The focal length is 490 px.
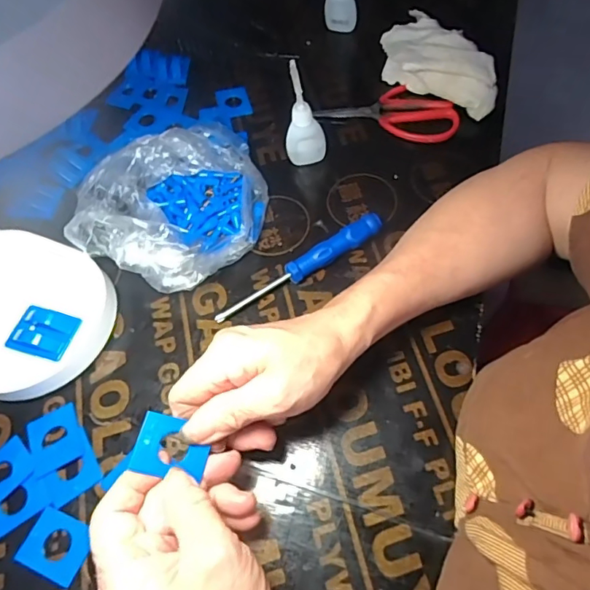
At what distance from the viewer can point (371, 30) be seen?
536 millimetres

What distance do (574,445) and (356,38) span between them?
0.49 m

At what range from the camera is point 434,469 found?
0.33 metres

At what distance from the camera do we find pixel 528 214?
338mm

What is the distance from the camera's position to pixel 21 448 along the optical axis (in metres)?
0.37

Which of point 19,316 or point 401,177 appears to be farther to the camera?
point 401,177

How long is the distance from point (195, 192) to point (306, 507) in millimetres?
273

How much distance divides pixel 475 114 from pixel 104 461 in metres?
0.43

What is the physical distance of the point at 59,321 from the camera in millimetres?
378

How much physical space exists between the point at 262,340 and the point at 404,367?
0.12 meters

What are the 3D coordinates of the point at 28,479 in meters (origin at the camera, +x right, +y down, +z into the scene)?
(-0.176, 0.120, 0.360)

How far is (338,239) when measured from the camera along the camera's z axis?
0.40m

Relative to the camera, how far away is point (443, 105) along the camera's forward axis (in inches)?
18.17

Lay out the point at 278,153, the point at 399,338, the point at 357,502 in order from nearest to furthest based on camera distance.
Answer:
the point at 357,502 → the point at 399,338 → the point at 278,153

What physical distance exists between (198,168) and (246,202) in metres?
0.06

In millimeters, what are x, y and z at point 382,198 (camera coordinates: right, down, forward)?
(80, -90, 432)

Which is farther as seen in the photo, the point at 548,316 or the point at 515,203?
the point at 548,316

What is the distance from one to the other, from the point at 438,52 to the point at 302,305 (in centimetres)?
28.3

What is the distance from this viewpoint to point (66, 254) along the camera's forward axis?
0.41 metres

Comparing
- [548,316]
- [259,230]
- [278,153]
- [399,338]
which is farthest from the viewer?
[548,316]

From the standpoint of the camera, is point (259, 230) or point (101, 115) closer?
point (259, 230)

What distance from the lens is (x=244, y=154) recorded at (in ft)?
1.47

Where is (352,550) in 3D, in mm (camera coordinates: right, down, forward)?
(37, 157, 317)
